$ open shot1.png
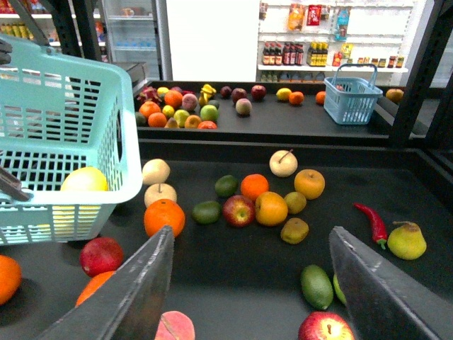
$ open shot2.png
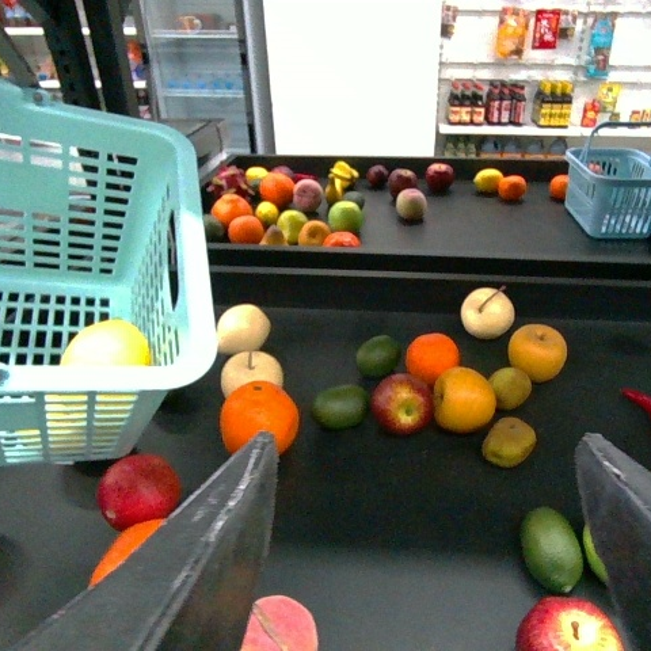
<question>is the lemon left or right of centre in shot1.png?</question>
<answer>left</answer>
